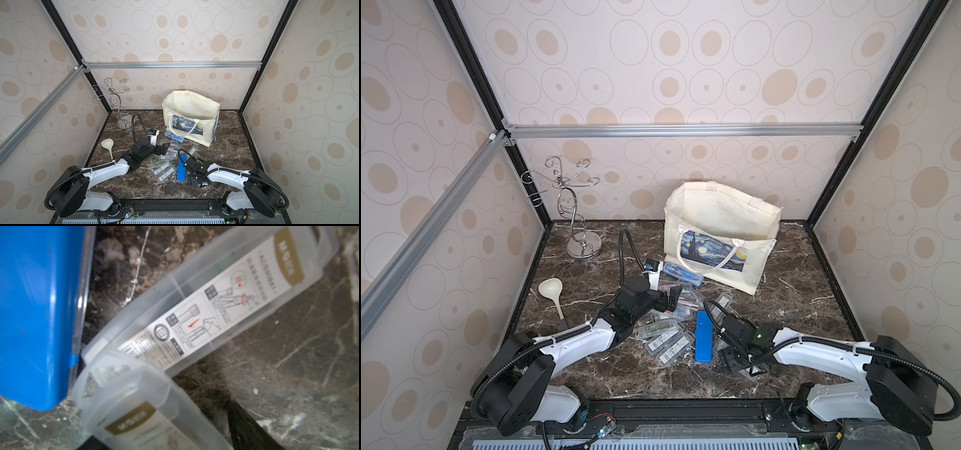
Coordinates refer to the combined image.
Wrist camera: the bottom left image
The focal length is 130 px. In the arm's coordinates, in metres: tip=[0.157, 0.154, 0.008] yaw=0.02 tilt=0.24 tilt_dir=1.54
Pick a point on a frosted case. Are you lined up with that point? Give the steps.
Frosted case: at (214, 303)
Where the gripper would land: (179, 406)
Gap right in the picture ≈ 0.016 m
Gap up in the picture ≈ 0.073 m
Picture right, in the arm's axes = (cos(yaw), sin(yaw)) = (cos(0.02), sin(0.02)) = (1.000, 0.020)
Picture up, in the arm's axes = (-sin(yaw), cos(yaw)) = (-0.020, 1.000)
Move = gap right * picture right + gap up * picture up = 0.016 * (1.000, 0.020) + 0.073 * (-0.020, 1.000) = (0.015, 0.073) m
New position = tip + move = (0.157, 0.154) + (0.015, 0.073) = (0.172, 0.227) m
Length of the move = sqrt(0.015^2 + 0.073^2) = 0.075 m
Lined up (within 0.02 m)? 0.075 >= 0.02, so no
